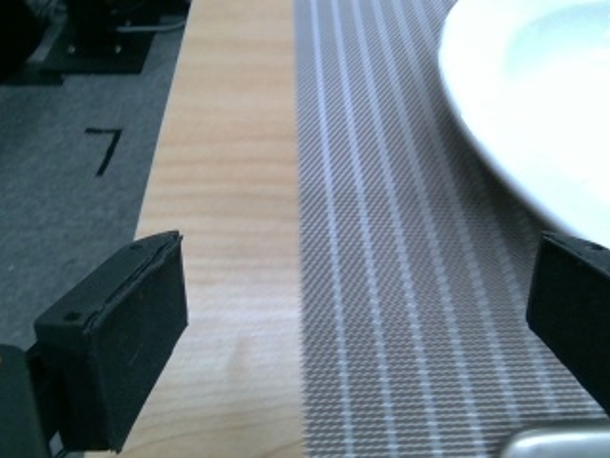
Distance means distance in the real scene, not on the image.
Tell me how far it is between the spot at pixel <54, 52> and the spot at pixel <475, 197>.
60.5 inches
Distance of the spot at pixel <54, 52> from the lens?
52.1 inches
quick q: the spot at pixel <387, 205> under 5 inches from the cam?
no
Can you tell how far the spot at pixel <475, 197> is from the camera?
6.7 inches
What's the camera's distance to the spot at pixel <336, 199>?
6.7 inches
